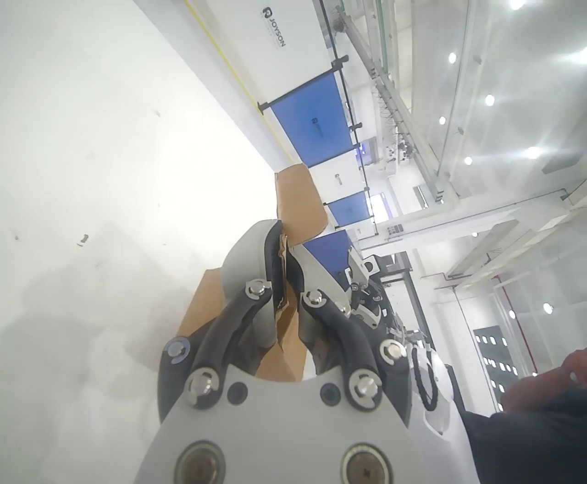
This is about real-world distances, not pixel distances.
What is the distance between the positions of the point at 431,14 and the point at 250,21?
12.933ft

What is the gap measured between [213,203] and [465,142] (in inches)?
258.75

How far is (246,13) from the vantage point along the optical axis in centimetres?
218.6

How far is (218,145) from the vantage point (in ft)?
1.357

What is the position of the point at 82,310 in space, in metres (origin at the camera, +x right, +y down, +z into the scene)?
(-0.153, 0.051, 0.156)

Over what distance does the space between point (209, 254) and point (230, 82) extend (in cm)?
286.4

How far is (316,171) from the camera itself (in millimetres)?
4116

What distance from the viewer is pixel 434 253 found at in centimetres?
655.6

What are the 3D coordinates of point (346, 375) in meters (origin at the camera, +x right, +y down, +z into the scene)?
(0.018, 0.039, 0.063)

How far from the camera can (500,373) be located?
5.213m

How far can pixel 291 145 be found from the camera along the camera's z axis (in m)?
3.557

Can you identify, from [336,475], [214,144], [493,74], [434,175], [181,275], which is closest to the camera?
[336,475]

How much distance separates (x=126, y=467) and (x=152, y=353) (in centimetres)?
8.3

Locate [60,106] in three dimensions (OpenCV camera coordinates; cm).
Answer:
(-20.2, -12.2, 17.8)

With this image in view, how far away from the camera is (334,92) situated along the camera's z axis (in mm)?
2898

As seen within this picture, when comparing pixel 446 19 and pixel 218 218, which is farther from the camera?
pixel 446 19

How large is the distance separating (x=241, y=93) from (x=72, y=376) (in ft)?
10.493

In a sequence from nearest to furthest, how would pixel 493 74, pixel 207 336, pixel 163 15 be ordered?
pixel 207 336 → pixel 163 15 → pixel 493 74

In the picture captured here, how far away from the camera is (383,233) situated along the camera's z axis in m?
6.014

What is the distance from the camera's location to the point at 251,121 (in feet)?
8.894

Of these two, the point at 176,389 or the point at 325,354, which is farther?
the point at 325,354

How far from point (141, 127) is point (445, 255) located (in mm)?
7957

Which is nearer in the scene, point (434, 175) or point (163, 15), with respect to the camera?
point (163, 15)
